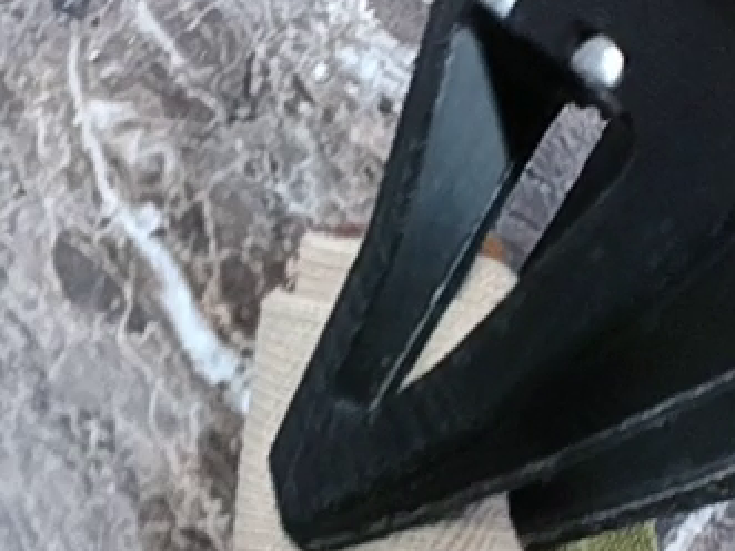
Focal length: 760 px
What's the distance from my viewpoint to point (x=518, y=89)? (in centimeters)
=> 8.6
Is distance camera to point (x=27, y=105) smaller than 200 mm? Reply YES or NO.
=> YES
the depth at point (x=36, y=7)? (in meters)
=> 0.125
